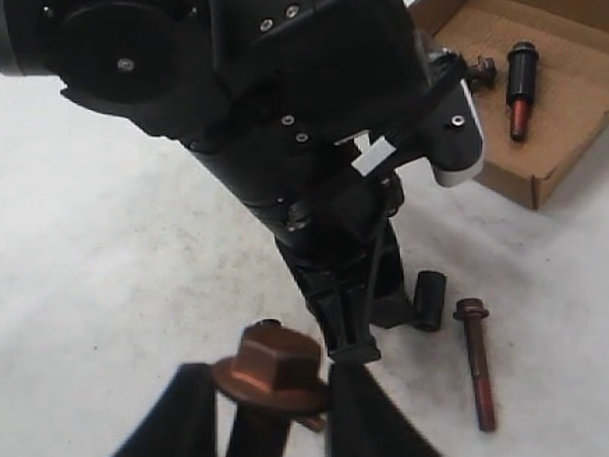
closer one? pixel (34, 431) / pixel (365, 397)
pixel (365, 397)
At what distance from the camera does the cardboard box @ (584, 149) appear?
approx. 439 mm
What's nearer the camera in this picture, pixel (332, 314) or pixel (14, 308)?
pixel (332, 314)
What's the camera's distance to pixel (340, 165)?
approx. 314 mm
What distance is pixel (124, 344) from the camera at?
approx. 482 mm
need distance pixel (409, 362) to the cardboard box @ (584, 149)
approx. 174 mm
From this vantage point, how far off is pixel (409, 362)?
approx. 419 mm
